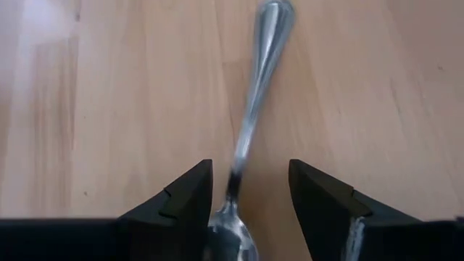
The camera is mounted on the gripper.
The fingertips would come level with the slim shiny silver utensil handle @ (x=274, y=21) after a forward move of 1.9 inches.
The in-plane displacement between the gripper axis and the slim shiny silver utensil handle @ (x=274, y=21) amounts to 0.5 inches to the right and 2.6 inches up.
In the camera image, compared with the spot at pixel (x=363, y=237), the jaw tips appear higher.
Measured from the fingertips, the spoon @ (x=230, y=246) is 1.4 inches away.
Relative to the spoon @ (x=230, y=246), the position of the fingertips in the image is higher.
